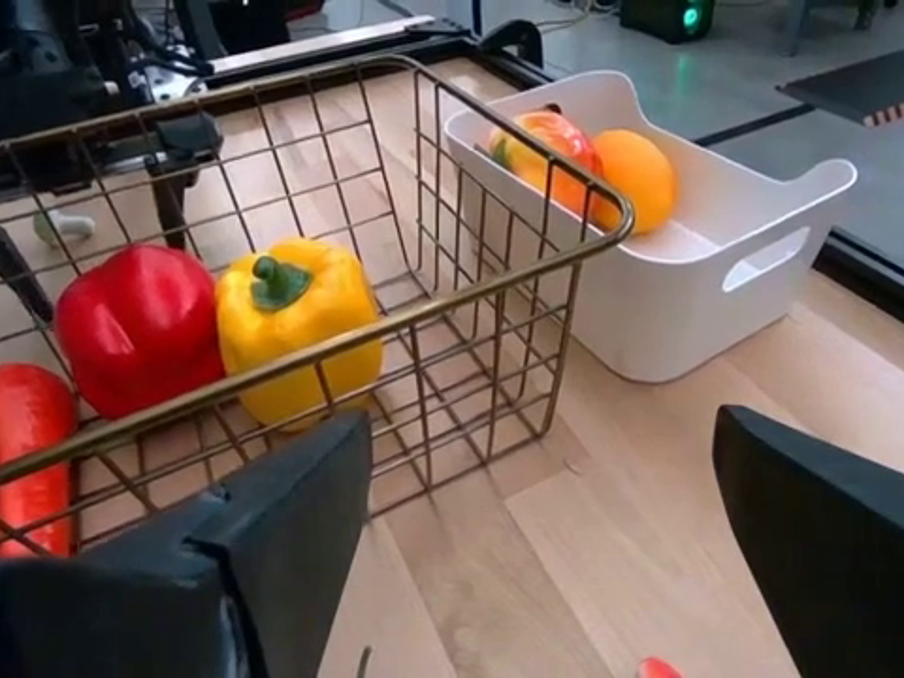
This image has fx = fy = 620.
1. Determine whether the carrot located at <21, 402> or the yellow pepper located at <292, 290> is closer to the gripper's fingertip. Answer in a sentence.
The yellow pepper — that one's closer.
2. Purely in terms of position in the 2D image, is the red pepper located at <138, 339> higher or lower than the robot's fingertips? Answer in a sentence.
In the 2D image, the red pepper located at <138, 339> appears higher than the robot's fingertips.
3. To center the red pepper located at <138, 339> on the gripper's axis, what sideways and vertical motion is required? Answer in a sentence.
The gripper should go 6.5 in to the left and 1.6 in down.
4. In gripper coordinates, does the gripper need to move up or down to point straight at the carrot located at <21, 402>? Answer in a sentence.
For pointing at the carrot located at <21, 402>, the required vertical shift in the end effector's frame is down.
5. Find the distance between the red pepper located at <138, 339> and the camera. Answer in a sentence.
It's 10.8 in away.
